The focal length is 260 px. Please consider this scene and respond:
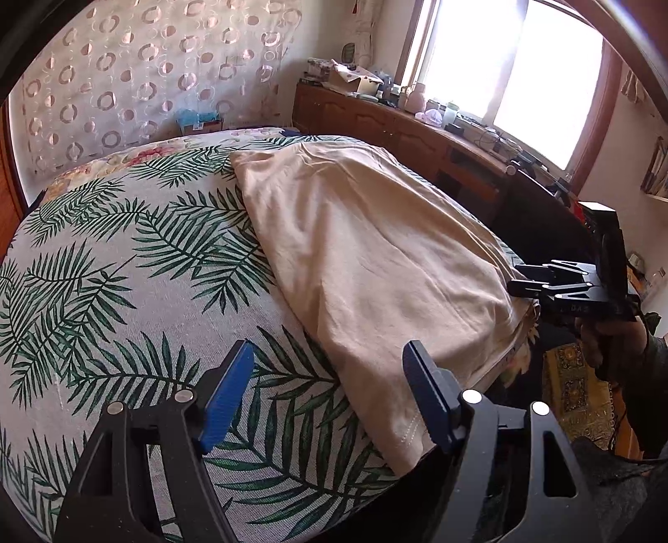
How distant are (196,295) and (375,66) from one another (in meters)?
2.235

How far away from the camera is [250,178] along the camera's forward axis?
0.262m

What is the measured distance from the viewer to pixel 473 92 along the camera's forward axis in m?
1.167

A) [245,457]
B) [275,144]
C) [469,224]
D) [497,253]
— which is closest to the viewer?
[245,457]

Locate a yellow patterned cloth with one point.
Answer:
(575,397)

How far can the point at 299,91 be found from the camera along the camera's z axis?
1.722 meters

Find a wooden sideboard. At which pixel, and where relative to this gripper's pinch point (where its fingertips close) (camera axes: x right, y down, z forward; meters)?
(375, 120), offset (0.295, -1.024, 1.225)

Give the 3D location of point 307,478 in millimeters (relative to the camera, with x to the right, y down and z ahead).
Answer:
(-10, 104, 107)

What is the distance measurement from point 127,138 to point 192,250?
192.7 cm

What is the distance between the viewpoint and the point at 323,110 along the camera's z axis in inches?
64.73

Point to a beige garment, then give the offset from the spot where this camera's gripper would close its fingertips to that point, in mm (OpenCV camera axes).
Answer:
[375,259], offset (38, -52, 70)

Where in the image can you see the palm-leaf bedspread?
(103, 292)

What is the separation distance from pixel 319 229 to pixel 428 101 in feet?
5.380

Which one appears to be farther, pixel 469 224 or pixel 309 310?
pixel 469 224

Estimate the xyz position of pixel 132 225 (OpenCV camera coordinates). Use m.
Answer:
(-0.196, -0.056, 0.202)

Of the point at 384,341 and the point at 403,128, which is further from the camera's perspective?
the point at 403,128

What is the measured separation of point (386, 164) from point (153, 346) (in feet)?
1.148

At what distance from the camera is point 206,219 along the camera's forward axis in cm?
22.6

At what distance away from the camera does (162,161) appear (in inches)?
11.76

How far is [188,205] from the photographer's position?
23.7 cm

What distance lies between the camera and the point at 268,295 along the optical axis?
0.604 ft
